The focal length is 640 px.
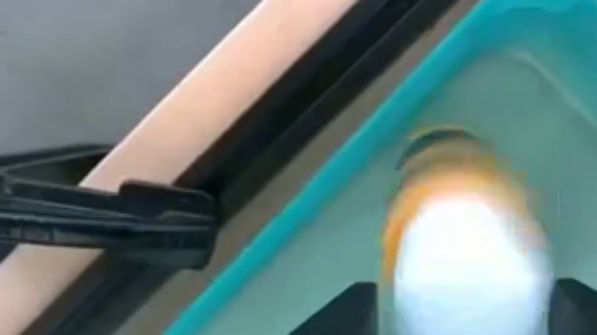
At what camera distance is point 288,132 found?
20.2 cm

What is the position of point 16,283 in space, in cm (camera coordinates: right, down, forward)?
(-9.1, 3.8, 22.7)

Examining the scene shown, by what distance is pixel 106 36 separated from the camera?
1113 millimetres

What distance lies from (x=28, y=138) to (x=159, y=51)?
0.879 ft

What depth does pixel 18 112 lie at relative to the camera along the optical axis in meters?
1.153

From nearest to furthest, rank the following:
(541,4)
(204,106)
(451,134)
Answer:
(541,4)
(451,134)
(204,106)

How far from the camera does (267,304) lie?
22.5cm

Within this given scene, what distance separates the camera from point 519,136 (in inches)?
8.07

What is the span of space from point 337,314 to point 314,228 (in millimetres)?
131

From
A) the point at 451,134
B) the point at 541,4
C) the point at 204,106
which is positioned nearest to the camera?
the point at 541,4

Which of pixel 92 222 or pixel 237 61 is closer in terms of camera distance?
pixel 92 222

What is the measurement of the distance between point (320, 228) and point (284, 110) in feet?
0.143

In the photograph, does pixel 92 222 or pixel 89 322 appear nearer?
pixel 92 222

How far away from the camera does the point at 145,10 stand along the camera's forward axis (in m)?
1.096

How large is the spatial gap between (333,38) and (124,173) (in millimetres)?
85

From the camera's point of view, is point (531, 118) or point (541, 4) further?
point (531, 118)

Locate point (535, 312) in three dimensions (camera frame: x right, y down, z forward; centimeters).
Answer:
(3.8, 2.3, 9.6)

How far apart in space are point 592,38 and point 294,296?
0.129m

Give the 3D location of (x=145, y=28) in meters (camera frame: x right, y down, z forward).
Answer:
(-0.240, -0.225, 1.100)

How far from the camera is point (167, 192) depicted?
202mm

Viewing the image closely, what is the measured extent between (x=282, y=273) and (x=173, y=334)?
0.042 meters

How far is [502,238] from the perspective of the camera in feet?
0.329

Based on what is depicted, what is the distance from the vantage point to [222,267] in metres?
0.222
